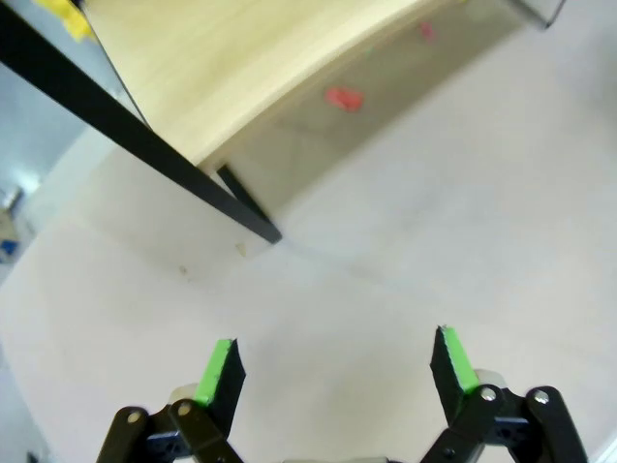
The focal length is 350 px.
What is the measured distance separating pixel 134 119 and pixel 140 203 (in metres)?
0.258

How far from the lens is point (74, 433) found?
29.7cm

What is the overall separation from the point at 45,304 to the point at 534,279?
52.4 cm

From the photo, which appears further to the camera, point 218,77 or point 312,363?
point 312,363

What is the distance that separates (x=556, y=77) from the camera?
29.4cm

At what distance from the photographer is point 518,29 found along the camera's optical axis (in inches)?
12.22

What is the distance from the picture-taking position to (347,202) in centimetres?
30.2

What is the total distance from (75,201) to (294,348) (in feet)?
0.988

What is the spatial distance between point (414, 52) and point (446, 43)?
41 millimetres

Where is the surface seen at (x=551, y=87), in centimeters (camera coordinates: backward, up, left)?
(-29.3, 15.7, -26.3)

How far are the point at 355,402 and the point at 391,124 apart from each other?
0.819 ft

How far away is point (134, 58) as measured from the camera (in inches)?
6.52

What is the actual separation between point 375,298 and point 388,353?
0.047 meters

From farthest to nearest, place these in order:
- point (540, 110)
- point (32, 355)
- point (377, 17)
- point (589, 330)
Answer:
point (32, 355) → point (540, 110) → point (589, 330) → point (377, 17)

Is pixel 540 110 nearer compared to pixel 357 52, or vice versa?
pixel 357 52

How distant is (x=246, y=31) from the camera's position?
15.6 centimetres

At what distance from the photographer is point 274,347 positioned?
28.9 centimetres

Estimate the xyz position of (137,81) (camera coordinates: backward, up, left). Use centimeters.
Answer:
(-16.1, 8.1, 9.2)

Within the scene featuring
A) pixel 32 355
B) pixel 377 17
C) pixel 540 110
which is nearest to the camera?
pixel 377 17

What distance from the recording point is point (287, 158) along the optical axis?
318 millimetres

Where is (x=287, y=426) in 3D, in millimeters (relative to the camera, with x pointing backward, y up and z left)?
(-274, -170, 19)

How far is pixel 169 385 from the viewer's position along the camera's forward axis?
0.294m

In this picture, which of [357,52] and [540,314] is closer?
[357,52]
